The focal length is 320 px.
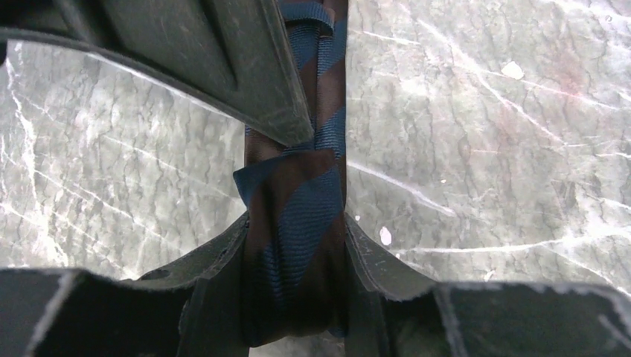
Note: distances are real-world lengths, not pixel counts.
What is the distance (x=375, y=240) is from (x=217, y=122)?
0.107 m

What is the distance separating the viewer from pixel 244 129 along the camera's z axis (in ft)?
0.578

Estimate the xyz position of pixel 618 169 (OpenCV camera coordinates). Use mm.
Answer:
(136, -5, 142)

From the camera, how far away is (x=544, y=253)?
137 mm

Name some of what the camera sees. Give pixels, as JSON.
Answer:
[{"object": "navy-and-brown striped tie", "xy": [298, 216]}]

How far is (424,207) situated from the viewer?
0.151 metres

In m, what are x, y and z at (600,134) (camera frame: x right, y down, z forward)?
(0.132, -0.021, 0.147)

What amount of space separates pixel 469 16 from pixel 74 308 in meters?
0.206

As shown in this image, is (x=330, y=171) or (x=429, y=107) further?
(x=429, y=107)

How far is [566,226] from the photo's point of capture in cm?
13.9

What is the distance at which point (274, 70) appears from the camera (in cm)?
10.6

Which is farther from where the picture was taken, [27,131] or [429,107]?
[27,131]

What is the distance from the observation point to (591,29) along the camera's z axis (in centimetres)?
16.1

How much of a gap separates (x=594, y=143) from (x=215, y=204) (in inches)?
7.25

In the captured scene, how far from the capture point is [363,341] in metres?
0.070

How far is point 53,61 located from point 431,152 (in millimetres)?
248

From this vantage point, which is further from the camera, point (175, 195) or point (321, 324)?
point (175, 195)

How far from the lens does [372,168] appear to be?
15.9 cm
